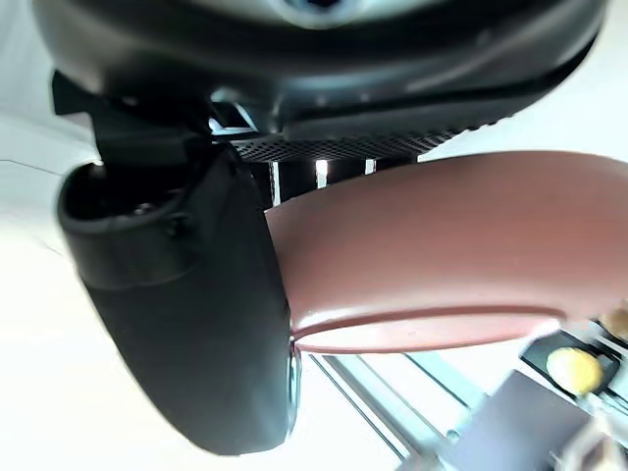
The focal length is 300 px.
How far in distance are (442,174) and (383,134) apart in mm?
21

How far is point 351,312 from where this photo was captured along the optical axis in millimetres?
75

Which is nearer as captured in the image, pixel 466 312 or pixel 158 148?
pixel 158 148

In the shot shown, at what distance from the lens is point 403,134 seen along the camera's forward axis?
0.218 ft

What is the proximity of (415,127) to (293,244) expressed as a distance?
39 millimetres

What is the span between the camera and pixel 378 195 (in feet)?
0.25

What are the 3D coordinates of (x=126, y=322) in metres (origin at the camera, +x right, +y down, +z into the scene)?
(-0.032, 0.014, 0.050)

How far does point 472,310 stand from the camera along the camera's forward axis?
3.05 inches

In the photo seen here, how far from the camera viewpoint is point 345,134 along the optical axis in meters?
0.06

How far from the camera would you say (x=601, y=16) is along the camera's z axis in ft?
0.16

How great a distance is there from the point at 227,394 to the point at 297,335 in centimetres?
2.2

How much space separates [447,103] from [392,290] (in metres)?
0.04

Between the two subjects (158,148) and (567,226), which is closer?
(158,148)

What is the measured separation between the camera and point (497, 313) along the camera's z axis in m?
0.08

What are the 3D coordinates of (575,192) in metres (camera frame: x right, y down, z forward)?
(0.060, -0.011, 0.069)

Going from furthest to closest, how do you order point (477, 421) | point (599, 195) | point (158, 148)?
1. point (477, 421)
2. point (599, 195)
3. point (158, 148)

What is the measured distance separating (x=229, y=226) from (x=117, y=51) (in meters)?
0.03

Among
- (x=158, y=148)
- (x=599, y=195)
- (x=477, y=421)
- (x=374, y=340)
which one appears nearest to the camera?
(x=158, y=148)

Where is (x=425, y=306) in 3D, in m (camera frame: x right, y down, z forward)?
(0.026, 0.016, 0.073)

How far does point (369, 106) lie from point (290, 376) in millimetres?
69

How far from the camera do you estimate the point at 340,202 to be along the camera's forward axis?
0.260 ft

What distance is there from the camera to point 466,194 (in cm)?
7.2

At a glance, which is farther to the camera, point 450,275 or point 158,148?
point 450,275
